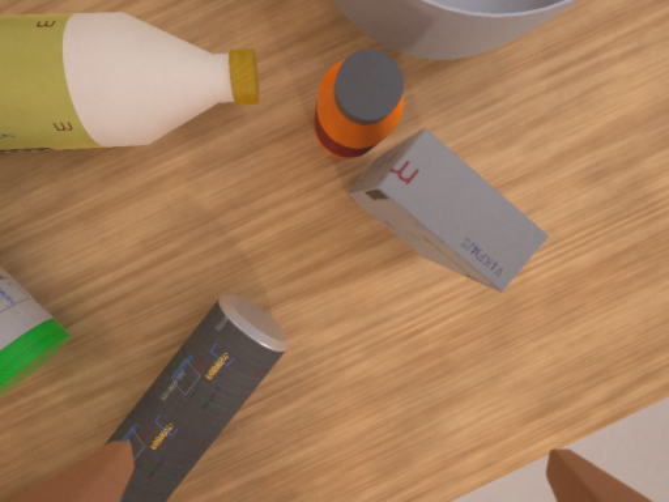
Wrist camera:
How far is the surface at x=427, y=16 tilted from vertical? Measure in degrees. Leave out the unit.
1

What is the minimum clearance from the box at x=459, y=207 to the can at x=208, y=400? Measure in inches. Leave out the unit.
3.8

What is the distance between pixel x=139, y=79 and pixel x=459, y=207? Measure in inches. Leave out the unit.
6.7

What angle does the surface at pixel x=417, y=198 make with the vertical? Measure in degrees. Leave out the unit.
90

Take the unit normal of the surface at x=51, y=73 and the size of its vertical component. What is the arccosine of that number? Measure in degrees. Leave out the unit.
7

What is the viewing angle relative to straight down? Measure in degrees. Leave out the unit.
7

